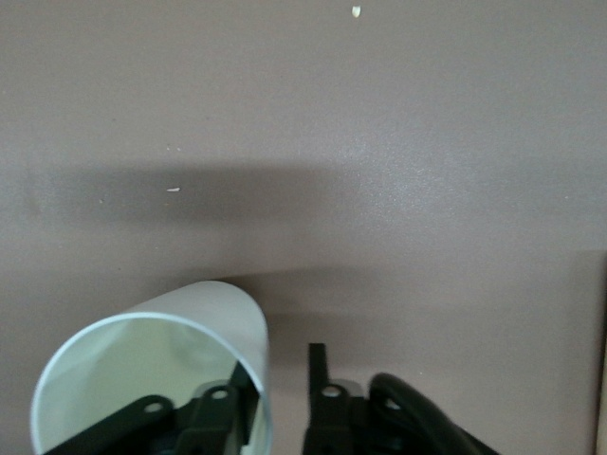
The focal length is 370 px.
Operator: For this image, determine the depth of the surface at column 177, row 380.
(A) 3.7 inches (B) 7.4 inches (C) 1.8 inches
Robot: (B)
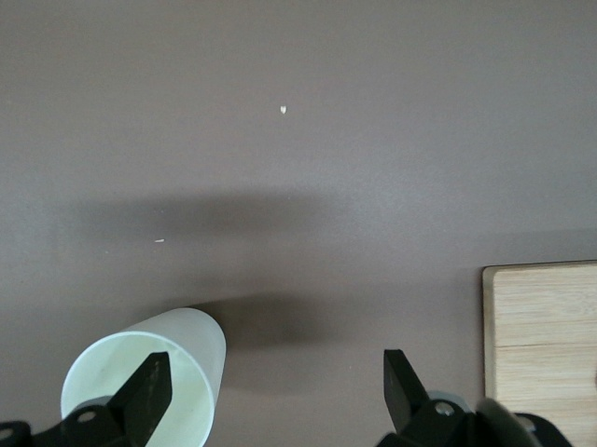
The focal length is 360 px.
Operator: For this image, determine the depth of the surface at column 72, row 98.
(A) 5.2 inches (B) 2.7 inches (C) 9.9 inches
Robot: (C)
